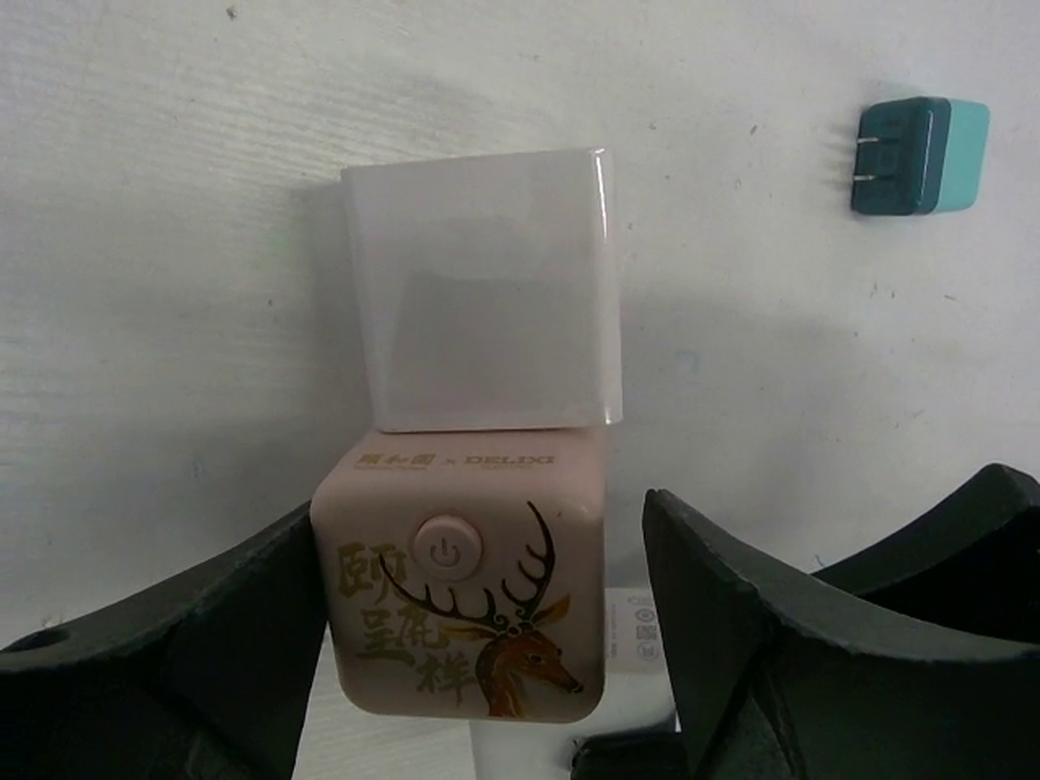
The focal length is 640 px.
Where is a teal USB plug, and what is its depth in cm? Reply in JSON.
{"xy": [918, 145], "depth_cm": 22.3}
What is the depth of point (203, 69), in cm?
13.5
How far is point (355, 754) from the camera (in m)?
0.197
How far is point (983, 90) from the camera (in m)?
0.274
